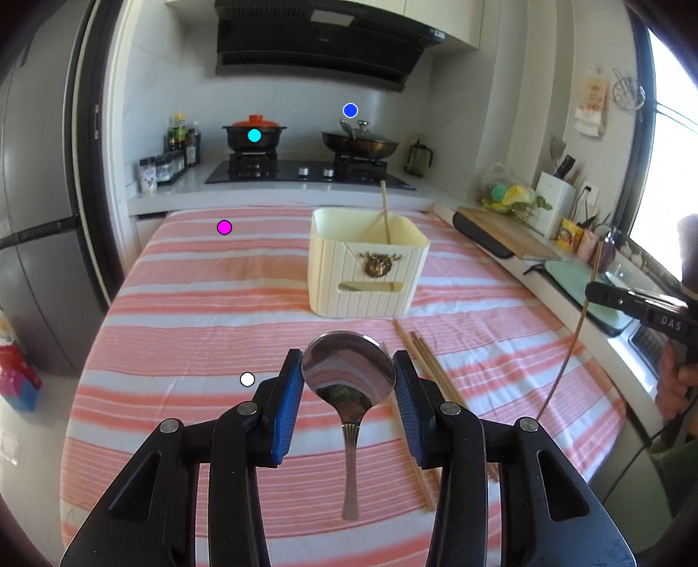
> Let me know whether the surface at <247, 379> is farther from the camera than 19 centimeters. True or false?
true
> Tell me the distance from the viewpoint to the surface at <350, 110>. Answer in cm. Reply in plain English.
The surface at <350, 110> appears at a camera distance of 112.5 centimeters.
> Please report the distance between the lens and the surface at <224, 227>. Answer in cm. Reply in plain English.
The camera is separated from the surface at <224, 227> by 59.3 centimeters.
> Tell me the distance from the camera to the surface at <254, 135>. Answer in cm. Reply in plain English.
The range from the camera to the surface at <254, 135> is 80.3 centimeters.
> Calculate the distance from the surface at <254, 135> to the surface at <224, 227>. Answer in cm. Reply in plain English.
Going straight from the surface at <254, 135> to the surface at <224, 227> covers 44.8 centimeters.
